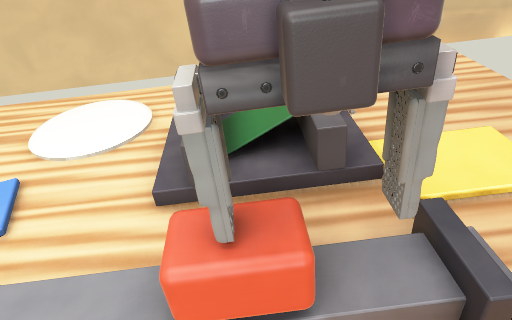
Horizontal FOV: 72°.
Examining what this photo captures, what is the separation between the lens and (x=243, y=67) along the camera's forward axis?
13.5cm

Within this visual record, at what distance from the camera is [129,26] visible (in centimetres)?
289.4

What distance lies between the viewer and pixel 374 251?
260 mm

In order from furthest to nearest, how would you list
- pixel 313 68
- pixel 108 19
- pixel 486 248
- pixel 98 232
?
pixel 108 19 > pixel 98 232 > pixel 486 248 > pixel 313 68

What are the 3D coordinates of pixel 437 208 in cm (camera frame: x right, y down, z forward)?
(13.6, 3.6, 26.3)

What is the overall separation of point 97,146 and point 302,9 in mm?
429

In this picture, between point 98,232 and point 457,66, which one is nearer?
point 98,232

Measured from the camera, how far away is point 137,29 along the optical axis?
291.2 cm

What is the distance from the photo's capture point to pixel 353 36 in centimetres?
11.0

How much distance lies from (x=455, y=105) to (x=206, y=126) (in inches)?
17.76

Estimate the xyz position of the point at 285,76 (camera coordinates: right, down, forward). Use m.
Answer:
(0.010, -0.028, 0.118)

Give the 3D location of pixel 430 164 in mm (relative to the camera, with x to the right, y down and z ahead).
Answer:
(89, 2, 179)

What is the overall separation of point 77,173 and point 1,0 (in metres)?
3.140

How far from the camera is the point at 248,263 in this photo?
19.4 cm

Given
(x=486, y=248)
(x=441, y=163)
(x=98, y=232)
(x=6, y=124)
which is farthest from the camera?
(x=6, y=124)

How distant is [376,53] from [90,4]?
3224mm

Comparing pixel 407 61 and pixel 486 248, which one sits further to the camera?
pixel 486 248

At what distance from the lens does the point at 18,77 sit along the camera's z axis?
3.051m

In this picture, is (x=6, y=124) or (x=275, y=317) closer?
(x=275, y=317)

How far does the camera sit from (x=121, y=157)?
0.459 meters

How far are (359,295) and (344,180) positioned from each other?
0.153 meters

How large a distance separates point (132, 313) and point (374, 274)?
16.7cm

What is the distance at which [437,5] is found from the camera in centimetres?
12.7
